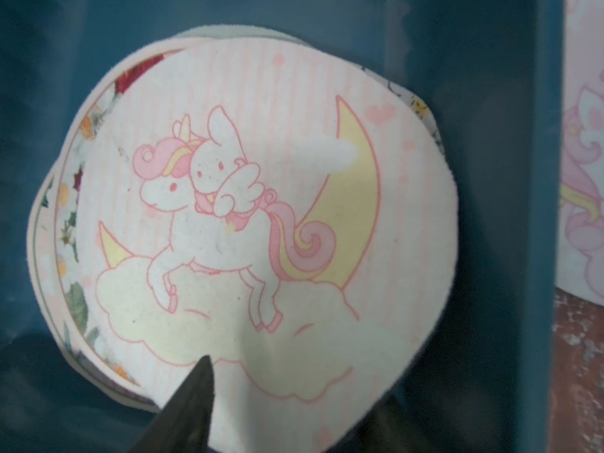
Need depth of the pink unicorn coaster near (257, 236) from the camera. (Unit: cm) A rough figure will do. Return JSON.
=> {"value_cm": 12}
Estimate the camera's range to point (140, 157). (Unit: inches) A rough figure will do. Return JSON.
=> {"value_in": 5}
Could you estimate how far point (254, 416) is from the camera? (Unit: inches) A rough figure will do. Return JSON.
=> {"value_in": 4}
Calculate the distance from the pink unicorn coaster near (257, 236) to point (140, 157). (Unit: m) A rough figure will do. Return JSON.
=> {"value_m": 0.07}
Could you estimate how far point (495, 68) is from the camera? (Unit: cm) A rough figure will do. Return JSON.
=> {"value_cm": 9}
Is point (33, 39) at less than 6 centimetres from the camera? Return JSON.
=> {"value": false}
